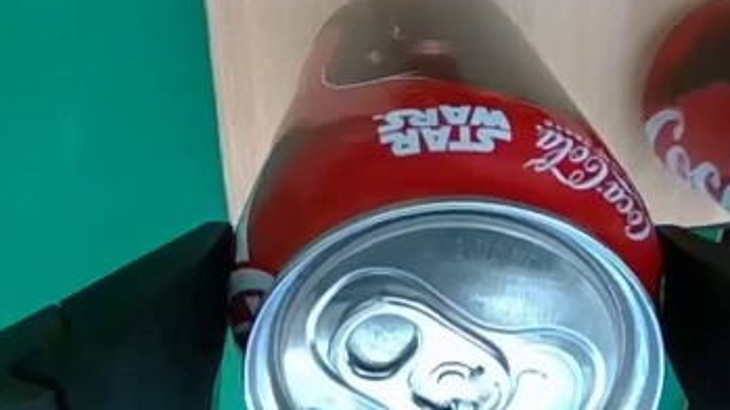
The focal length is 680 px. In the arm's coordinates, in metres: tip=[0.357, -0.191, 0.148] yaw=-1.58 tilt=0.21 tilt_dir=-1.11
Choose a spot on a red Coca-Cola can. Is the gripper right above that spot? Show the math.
Red Coca-Cola can: pixel (448, 279)
Going straight down, the gripper lands at: (444, 250)
Error right in the image ≈ -0.004 m
Error up in the image ≈ 0.005 m (measured parallel to the ground, though from here the point appears below the landing spot)
Image right, in the arm's axes = (cos(yaw), sin(yaw)) = (cos(-1.58), sin(-1.58)) = (-0.009, -1.000)
Image up, in the arm's axes = (-sin(yaw), cos(yaw)) = (1.000, -0.009)
Move = error right × image right + error up × image up = -0.004 × (-0.009, -1.000) + 0.005 × (1.000, -0.009) = (0.005, 0.004) m
New position = tip + move = (0.357, -0.191) + (0.005, 0.004) = (0.362, -0.187) m
Length of the move = √(0.005² + 0.004²) = 0.006 m
Lined up (within 0.02 m)? 0.006 < 0.02, so yes
